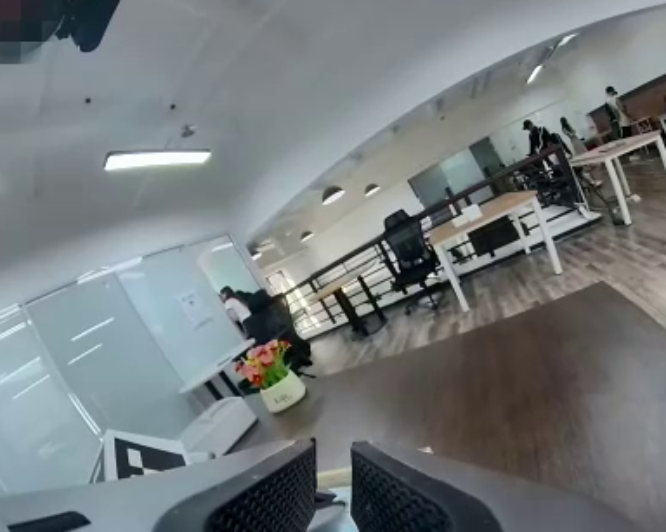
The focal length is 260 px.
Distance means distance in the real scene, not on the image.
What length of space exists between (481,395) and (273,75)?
161.77 inches

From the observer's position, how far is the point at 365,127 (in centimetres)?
325.0

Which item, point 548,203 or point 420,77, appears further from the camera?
point 548,203

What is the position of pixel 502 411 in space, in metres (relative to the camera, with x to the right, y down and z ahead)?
(0.234, 0.191, 0.286)

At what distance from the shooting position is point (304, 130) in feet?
11.735

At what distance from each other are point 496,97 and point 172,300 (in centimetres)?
688.0

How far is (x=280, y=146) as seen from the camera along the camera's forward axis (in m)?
3.781

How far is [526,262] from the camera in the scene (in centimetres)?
246.1

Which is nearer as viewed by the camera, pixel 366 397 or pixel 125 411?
pixel 366 397

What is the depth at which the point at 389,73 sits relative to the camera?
296.7 cm

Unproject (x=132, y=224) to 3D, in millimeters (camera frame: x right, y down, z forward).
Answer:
(-2599, -630, 2992)

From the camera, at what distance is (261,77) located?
10.253ft

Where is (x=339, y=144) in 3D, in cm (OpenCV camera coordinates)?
(7.9, -162.4, 343.6)

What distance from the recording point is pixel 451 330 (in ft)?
6.801

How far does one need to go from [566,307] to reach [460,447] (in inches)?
14.12

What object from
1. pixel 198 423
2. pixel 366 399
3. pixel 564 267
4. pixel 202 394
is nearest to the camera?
pixel 366 399

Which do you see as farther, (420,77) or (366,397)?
(420,77)

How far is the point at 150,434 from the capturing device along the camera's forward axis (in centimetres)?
200.7

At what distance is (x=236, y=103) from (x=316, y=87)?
3.543 feet

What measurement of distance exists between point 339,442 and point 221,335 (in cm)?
329.7

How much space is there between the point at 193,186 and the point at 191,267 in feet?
4.804

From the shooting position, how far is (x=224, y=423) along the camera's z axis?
61.0cm

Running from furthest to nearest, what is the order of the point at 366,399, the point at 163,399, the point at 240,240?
the point at 240,240 → the point at 163,399 → the point at 366,399
